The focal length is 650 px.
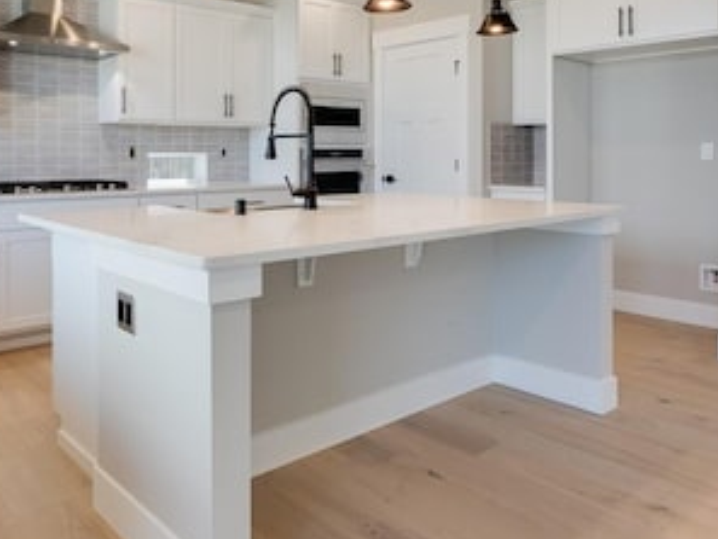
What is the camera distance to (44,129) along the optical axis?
401 centimetres

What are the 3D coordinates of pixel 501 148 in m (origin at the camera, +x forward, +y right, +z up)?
(5.14, 1.03, 0.94)

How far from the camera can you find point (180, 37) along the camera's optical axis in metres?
4.35

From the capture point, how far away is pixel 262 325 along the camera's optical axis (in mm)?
2316

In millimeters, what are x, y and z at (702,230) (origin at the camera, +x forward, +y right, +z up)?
(4834, 2200, 306)

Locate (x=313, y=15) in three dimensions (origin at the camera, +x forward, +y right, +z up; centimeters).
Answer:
(483, -36, 196)

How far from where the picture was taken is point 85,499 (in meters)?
2.14

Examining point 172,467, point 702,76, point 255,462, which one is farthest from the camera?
point 702,76

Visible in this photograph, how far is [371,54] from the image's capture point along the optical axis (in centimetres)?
535

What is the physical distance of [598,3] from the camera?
430 centimetres

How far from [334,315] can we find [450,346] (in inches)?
31.9

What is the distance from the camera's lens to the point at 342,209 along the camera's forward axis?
2709 millimetres

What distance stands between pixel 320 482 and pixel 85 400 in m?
0.86

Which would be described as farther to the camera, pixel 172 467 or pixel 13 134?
pixel 13 134

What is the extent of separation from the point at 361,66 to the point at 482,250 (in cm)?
259

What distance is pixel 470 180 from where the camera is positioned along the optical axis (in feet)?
16.2

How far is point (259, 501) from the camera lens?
2.24 metres

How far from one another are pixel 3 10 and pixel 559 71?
12.5 feet

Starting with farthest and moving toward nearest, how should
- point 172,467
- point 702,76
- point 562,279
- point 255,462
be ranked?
point 702,76 → point 562,279 → point 255,462 → point 172,467

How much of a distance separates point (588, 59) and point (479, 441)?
127 inches

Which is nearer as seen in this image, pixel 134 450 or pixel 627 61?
pixel 134 450

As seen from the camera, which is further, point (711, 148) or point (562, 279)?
point (711, 148)

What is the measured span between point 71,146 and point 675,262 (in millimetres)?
4228
